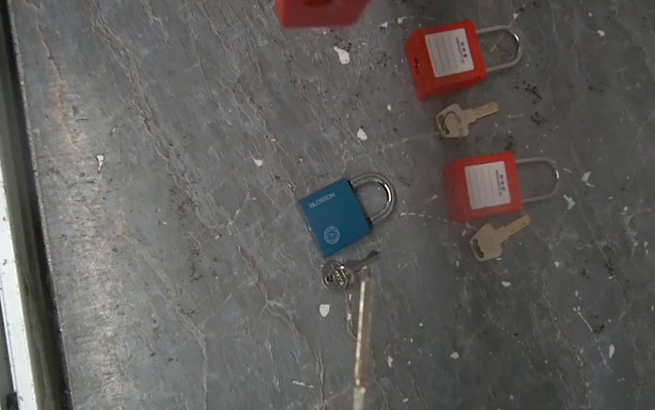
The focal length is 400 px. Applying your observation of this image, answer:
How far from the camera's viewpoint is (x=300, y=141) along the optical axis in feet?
0.890

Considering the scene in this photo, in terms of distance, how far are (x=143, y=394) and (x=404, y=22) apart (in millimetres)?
283

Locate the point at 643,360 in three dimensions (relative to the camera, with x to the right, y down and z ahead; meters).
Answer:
(0.249, 0.114, 0.295)

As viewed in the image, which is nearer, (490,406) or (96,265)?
(96,265)

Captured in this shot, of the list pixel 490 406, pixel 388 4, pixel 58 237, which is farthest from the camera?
pixel 388 4

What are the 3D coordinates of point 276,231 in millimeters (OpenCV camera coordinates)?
(-32, 17, 261)

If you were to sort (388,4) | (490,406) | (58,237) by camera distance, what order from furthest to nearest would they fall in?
1. (388,4)
2. (490,406)
3. (58,237)

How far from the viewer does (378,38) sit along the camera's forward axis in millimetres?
290

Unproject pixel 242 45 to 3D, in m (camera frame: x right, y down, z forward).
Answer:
(-0.054, -0.094, 0.273)

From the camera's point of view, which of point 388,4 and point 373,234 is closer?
point 373,234

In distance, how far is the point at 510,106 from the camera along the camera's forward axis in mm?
302

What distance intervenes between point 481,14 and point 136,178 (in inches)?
10.39

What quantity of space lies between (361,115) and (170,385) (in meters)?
0.199

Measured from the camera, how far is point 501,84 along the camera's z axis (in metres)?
0.303

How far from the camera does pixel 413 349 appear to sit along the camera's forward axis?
26.6cm

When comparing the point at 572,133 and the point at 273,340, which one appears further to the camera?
the point at 572,133

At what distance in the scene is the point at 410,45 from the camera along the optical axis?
282 millimetres

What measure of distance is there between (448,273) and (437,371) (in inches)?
2.52

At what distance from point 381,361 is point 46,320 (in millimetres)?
201

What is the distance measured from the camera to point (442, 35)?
27.6 cm

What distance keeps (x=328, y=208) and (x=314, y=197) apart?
0.036 feet

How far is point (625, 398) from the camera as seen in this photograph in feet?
0.948

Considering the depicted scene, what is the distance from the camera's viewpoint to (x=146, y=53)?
263 millimetres
